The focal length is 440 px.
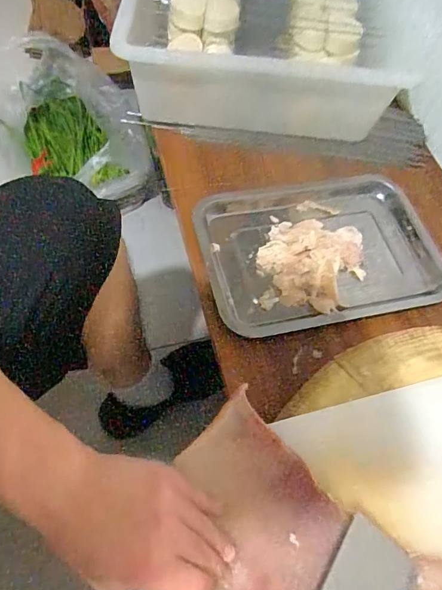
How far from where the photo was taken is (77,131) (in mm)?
959

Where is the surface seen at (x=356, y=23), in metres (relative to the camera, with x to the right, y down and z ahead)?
(0.184, -0.371, 0.611)

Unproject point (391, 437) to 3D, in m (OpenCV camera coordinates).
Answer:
(0.154, 0.129, 0.412)

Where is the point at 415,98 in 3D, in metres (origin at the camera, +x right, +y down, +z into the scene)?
(0.265, -0.269, 0.619)

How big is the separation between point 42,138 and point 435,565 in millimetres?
1047

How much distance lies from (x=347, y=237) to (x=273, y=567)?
385 mm

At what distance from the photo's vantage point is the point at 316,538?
0.36m

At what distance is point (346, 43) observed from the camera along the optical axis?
2.021 ft

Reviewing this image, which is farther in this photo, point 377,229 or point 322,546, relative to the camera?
point 377,229

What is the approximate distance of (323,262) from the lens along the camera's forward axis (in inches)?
21.73

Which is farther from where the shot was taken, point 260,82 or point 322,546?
point 260,82

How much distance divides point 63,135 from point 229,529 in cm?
90.9

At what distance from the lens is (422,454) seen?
1.339 ft

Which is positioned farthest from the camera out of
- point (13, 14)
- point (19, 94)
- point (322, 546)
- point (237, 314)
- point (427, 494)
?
point (19, 94)

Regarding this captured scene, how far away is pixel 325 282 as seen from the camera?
547 millimetres

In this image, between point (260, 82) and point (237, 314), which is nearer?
point (237, 314)

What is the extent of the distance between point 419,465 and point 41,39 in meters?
0.93

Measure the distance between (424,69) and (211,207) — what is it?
0.33 meters

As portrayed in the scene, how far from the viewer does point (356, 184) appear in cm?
63.8

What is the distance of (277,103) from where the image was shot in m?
0.63

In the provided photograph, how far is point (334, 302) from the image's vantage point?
1.783 ft

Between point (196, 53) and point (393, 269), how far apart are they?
0.38 m

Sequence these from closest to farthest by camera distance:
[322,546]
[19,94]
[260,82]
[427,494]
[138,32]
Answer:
[322,546], [427,494], [260,82], [138,32], [19,94]
